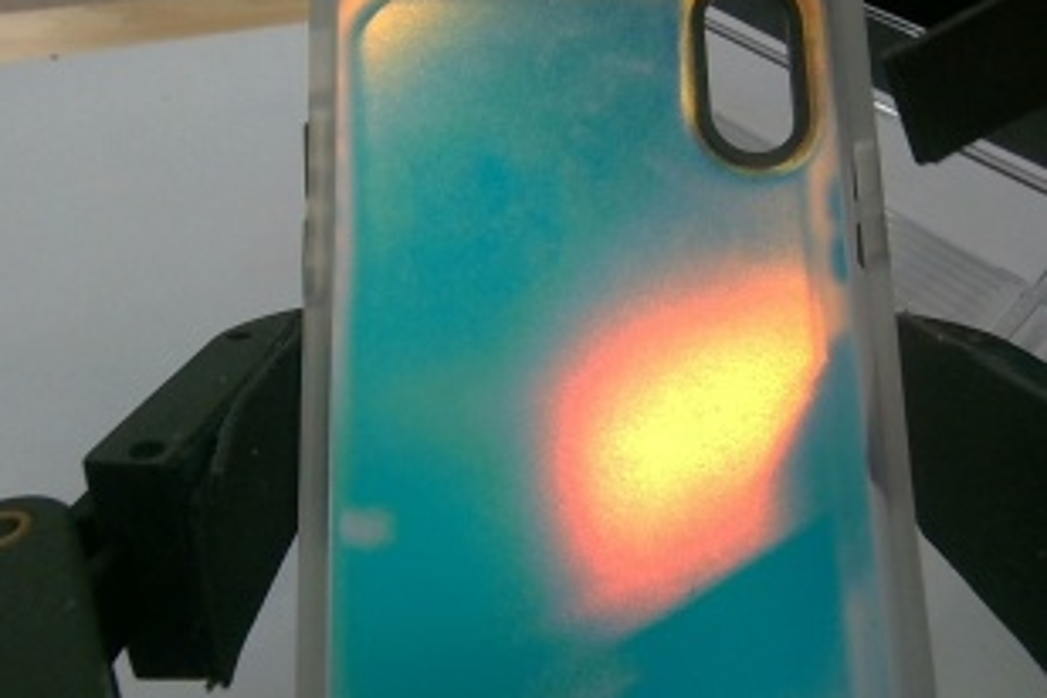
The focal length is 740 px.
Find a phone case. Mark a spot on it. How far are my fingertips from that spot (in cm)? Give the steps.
Where the fingertips would meet: pixel (587, 359), depth ~ 11.2 cm
Phone case: pixel (608, 540), depth ~ 7.8 cm
Forward = object depth - fingertip depth = 7.8 - 11.2 = -3.4 cm
Right of the fingertips ~ -0.1 cm
Down from the fingertips ~ 1.9 cm
Straight-line distance = sqrt(forward**2 + right**2 + down**2) = sqrt((-3.4)**2 + (-0.1)**2 + 1.9**2) = 3.9 cm
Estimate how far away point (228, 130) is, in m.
0.290
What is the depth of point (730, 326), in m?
0.081
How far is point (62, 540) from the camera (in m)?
0.063
